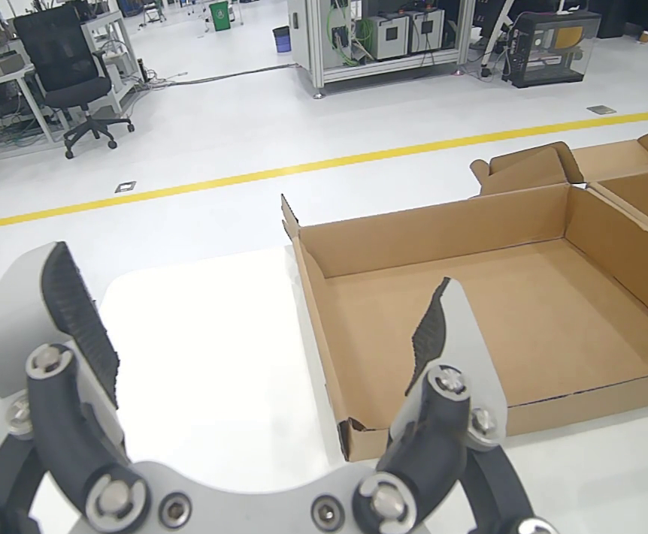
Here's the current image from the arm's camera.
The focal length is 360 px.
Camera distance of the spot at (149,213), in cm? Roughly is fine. 190 centimeters.
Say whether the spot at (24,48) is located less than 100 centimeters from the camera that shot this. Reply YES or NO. NO.
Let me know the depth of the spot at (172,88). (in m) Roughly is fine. 3.61 meters.
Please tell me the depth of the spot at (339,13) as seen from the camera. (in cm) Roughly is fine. 275 centimeters.
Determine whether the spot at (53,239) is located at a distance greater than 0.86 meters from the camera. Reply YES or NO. YES.
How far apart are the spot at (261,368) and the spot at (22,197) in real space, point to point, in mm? 2816 millimeters.
